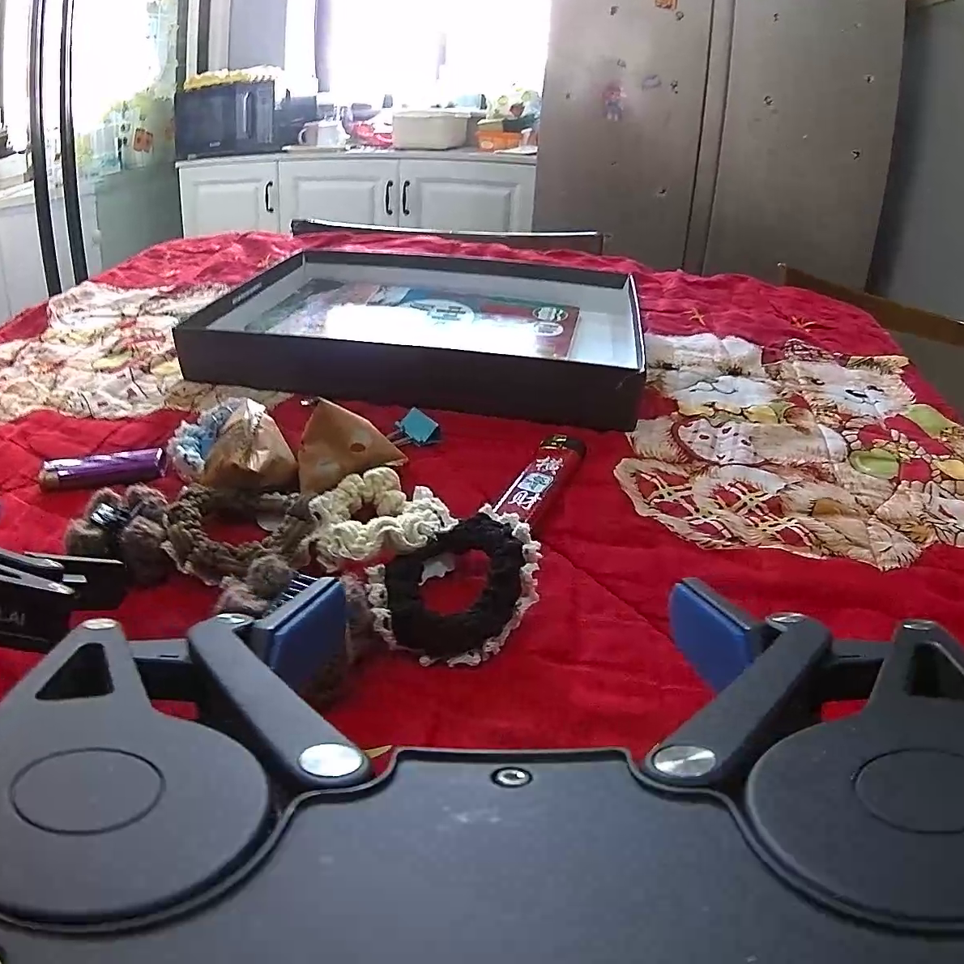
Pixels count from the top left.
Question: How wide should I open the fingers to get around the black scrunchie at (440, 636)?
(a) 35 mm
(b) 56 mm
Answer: (b)

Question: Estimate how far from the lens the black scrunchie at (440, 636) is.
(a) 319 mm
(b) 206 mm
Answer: (b)

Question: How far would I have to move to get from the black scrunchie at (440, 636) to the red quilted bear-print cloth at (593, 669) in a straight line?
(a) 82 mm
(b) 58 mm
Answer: (b)

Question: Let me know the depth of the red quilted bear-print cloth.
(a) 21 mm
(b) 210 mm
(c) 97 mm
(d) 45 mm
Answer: (b)

